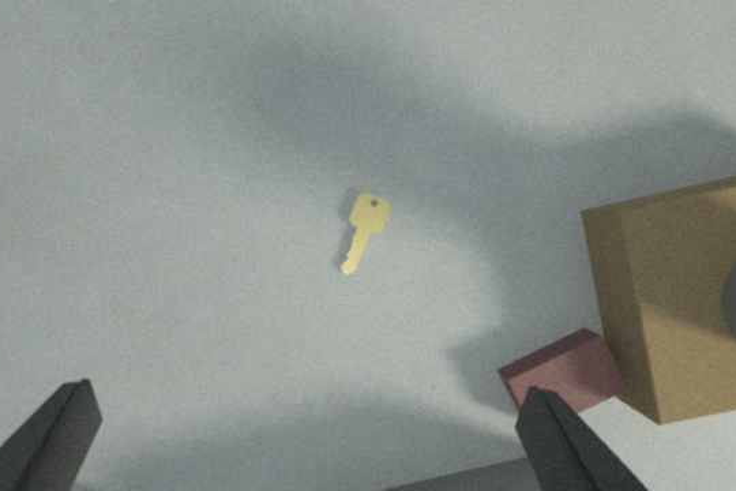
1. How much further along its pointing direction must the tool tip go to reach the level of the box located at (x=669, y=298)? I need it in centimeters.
10.8 centimeters.
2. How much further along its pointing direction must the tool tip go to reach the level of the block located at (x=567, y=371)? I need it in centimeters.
10.7 centimeters.
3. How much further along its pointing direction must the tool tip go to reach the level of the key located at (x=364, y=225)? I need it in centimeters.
15.2 centimeters.
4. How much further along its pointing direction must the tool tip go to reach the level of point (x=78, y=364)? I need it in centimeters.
12.3 centimeters.
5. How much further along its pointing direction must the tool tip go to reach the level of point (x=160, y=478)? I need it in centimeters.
9.4 centimeters.
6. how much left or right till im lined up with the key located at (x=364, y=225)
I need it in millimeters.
28 millimeters right.
